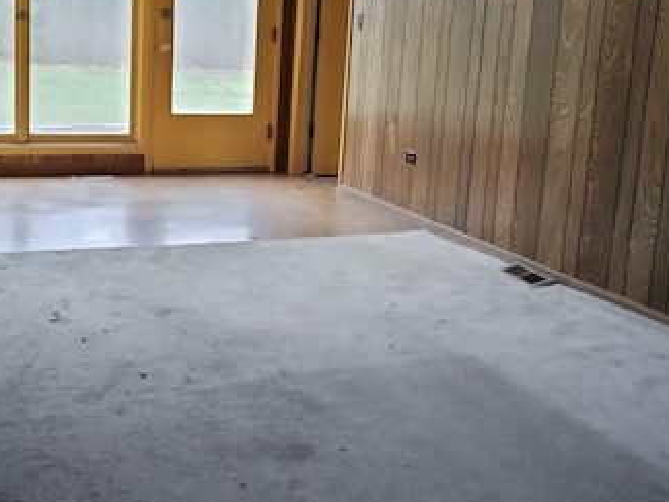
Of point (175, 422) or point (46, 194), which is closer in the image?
point (175, 422)

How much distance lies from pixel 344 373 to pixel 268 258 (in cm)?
152

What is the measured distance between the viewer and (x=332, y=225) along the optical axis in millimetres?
5704

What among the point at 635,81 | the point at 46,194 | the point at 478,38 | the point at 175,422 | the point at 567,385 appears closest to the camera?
the point at 175,422

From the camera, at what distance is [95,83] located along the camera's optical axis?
6.88 meters

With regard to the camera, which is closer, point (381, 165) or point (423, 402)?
point (423, 402)

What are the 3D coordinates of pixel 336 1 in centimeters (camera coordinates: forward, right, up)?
(706, 2, 187)

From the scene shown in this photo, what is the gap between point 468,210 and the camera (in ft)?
17.4

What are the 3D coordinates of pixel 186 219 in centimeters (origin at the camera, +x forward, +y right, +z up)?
(561, -88, 19)

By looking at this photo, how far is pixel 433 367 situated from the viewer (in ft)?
11.6

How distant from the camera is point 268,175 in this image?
7.33 m

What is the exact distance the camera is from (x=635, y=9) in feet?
13.7

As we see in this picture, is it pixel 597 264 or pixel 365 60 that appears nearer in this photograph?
pixel 597 264

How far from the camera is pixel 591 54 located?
14.5 feet

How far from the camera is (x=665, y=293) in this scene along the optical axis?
4.14 m

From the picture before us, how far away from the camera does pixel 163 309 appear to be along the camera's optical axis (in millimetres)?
3916

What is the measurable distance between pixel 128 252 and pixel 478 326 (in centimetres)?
180

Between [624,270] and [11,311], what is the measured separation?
2642mm

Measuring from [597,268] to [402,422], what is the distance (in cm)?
182

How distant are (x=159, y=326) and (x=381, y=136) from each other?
9.22 feet

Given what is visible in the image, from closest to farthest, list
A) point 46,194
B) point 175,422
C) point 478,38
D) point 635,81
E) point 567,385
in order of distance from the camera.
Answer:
point 175,422, point 567,385, point 635,81, point 478,38, point 46,194

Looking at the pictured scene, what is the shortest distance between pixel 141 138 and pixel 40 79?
2.78 feet

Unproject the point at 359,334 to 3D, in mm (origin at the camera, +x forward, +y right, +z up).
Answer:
(3806, 95, -325)
